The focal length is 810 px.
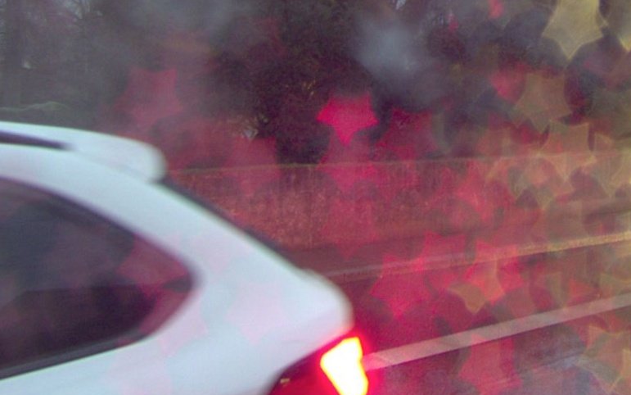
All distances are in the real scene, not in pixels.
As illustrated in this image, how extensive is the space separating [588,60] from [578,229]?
3.98 metres

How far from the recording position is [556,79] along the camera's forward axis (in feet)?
38.0

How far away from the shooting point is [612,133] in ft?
40.3

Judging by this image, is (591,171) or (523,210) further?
(591,171)

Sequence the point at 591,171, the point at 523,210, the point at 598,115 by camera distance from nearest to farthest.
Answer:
1. the point at 523,210
2. the point at 591,171
3. the point at 598,115

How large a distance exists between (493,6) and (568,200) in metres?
15.2

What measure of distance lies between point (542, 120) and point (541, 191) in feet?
6.69

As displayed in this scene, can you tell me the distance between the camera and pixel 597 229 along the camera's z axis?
30.6 feet

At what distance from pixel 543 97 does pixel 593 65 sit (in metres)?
1.45

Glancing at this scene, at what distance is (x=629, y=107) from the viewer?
43.1 feet

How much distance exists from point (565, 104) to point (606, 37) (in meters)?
3.42

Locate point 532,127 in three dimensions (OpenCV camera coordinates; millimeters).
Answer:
(3166, -953, 11439)

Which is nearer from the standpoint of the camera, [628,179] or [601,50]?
[628,179]

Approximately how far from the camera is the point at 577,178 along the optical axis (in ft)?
33.2

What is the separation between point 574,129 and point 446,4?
51.7 feet

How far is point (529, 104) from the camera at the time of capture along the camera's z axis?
439 inches

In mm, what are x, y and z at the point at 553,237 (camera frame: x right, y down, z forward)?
(2625, 426, 8745)

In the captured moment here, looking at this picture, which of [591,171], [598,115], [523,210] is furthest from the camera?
[598,115]

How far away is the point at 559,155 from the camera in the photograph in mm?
9902

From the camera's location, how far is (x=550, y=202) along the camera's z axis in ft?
32.4

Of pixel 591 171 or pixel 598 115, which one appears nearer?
pixel 591 171

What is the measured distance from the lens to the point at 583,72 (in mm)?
12050

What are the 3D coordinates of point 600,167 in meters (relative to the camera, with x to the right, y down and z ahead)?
(3.78, -0.36, 10.36)
